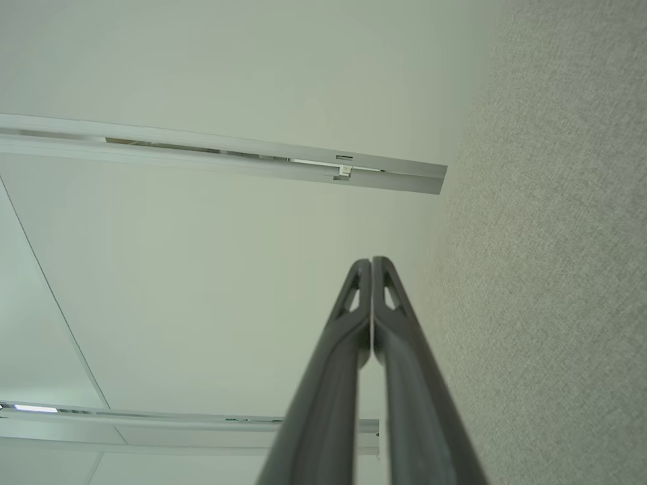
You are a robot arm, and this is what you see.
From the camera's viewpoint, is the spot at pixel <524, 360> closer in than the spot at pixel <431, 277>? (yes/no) Yes.
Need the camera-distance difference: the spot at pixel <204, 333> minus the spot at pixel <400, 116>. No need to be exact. About 41 cm.
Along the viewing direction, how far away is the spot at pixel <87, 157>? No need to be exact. About 78 cm.
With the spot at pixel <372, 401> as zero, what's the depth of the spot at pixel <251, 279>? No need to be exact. About -25 cm.
